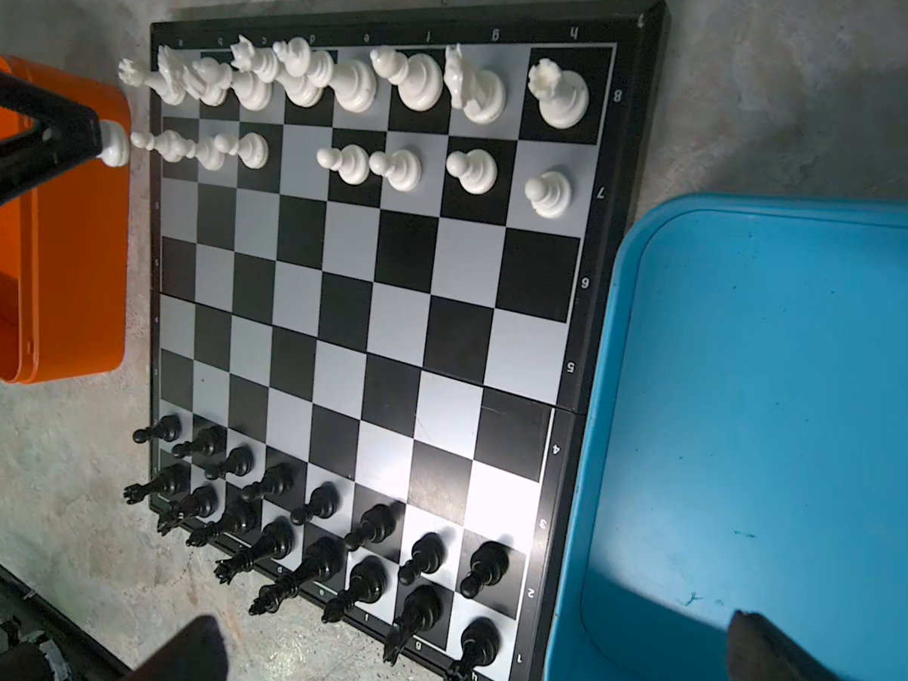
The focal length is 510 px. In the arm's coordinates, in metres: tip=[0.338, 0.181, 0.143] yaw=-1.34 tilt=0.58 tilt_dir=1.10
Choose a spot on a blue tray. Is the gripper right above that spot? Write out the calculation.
Blue tray: at (903, 377)
Going straight down, the gripper lands at: (583, 487)
Gap right in the image ≈ 0.094 m
Gap up in the image ≈ 0.034 m
Image right, in the arm's axes = (cos(yaw), sin(yaw)) = (cos(-1.34), sin(-1.34)) = (0.229, -0.973)
Image up, in the arm's axes = (-sin(yaw), cos(yaw)) = (0.973, 0.229)
Move = gap right · image right + gap up · image up = 0.094 · (0.229, -0.973) + 0.034 · (0.973, 0.229) = (0.055, -0.084) m
New position = tip + move = (0.338, 0.181) + (0.055, -0.084) = (0.393, 0.097) m
Distance to move = √(0.055² + (-0.084)²) = 0.100 m
Lined up (within 0.02 m)? 0.100 ≥ 0.02, so no
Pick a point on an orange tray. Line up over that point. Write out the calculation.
Orange tray: at (58, 283)
Going straight down, the gripper lands at: (583, 487)
Gap right in the image ≈ -0.332 m
Gap up in the image ≈ 0.068 m
Image right, in the arm's axes = (cos(yaw), sin(yaw)) = (cos(-1.34), sin(-1.34)) = (0.229, -0.973)
Image up, in the arm's axes = (-sin(yaw), cos(yaw)) = (0.973, 0.229)
Move = gap right · image right + gap up · image up = -0.332 · (0.229, -0.973) + 0.068 · (0.973, 0.229) = (-0.010, 0.339) m
New position = tip + move = (0.338, 0.181) + (-0.010, 0.339) = (0.328, 0.520) m
Distance to move = √((-0.010)² + 0.339²) = 0.339 m
Lined up already (within 0.02 m)? 0.339 ≥ 0.02, so no
